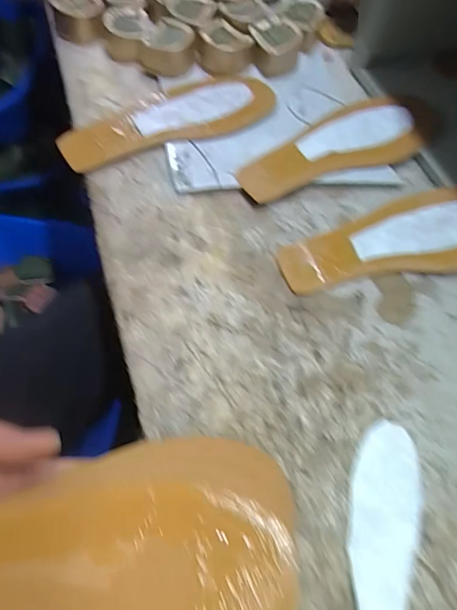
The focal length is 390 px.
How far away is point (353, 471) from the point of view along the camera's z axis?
9.83 inches

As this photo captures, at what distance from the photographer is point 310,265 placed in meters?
0.310

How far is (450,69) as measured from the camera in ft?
1.379

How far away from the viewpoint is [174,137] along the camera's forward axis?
1.190ft

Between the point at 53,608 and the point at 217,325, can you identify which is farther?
the point at 217,325

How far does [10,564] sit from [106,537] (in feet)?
0.157

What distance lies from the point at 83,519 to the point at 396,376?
0.222 meters

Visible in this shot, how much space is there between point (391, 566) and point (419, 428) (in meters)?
0.086

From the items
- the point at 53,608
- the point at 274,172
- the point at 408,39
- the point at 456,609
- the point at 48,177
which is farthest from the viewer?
the point at 48,177

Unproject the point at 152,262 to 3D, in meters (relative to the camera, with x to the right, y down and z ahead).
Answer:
(-0.061, -0.034, 0.311)

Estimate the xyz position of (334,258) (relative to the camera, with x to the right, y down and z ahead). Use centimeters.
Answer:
(8.6, -3.8, 31.6)

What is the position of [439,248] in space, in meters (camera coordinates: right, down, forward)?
(0.174, -0.047, 0.321)

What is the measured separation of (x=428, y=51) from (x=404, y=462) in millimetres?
410

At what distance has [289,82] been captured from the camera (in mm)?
394

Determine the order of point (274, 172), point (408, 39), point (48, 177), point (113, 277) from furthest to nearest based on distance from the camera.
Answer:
point (48, 177)
point (408, 39)
point (274, 172)
point (113, 277)

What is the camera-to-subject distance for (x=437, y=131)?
37.5 centimetres

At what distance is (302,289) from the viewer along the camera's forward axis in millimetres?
307

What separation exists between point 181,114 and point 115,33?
12.3 cm

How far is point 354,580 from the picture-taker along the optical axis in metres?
0.223

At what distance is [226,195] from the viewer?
34.3 centimetres

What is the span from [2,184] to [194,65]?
83.2 cm

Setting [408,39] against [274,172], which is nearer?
[274,172]

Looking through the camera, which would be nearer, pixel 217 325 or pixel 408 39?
pixel 217 325
